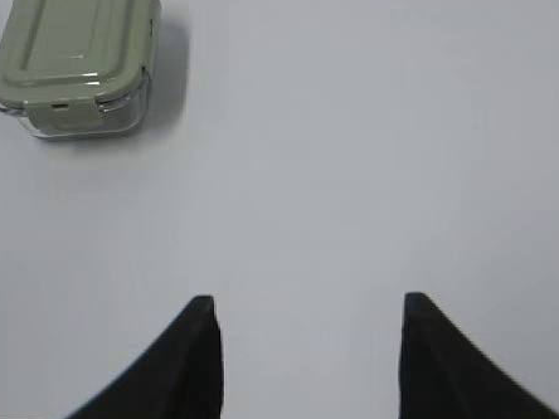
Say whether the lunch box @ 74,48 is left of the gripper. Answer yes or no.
Yes.
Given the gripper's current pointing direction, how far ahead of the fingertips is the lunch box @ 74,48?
32.9 centimeters.
